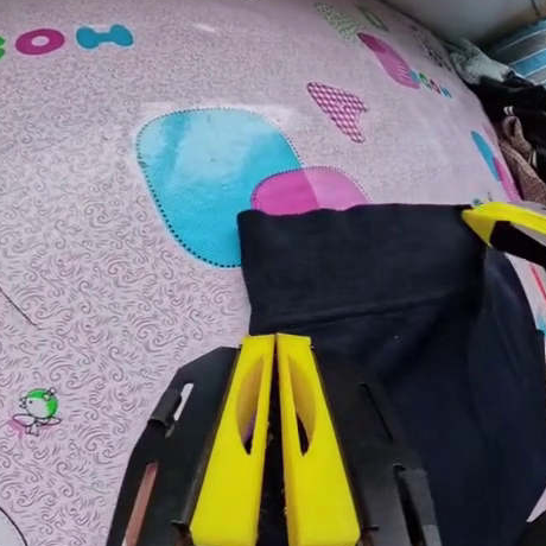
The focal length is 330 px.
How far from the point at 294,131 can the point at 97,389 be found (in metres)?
0.32

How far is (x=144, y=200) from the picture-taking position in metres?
0.24

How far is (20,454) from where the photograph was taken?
0.14m

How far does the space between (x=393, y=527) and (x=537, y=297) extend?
90.8 centimetres

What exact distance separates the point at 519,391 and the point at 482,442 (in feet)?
0.56

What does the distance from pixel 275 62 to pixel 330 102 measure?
8.9cm

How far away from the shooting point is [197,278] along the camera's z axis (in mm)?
242

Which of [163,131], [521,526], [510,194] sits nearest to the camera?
[163,131]

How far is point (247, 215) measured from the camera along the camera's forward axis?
0.27 metres

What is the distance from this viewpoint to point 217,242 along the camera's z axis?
261 millimetres

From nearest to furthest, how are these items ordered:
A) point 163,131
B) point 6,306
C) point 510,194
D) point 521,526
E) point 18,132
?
1. point 6,306
2. point 18,132
3. point 163,131
4. point 521,526
5. point 510,194

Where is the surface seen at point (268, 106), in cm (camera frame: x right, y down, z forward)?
(-0.4, -18.7, 35.6)

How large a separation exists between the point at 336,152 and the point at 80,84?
27.9 cm

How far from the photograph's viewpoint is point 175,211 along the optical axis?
0.25 m

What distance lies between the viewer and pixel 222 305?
244mm

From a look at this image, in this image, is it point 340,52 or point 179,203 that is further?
point 340,52

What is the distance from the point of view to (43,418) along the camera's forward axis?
155 mm

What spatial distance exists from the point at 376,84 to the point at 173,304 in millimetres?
540

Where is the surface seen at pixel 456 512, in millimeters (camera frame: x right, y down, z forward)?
(210, 254, 274)

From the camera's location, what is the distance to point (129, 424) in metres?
0.18

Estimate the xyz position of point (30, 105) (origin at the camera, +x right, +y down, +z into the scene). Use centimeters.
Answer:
(-19.3, -14.8, 21.8)

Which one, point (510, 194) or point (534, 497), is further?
point (510, 194)

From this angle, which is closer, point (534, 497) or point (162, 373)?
point (162, 373)
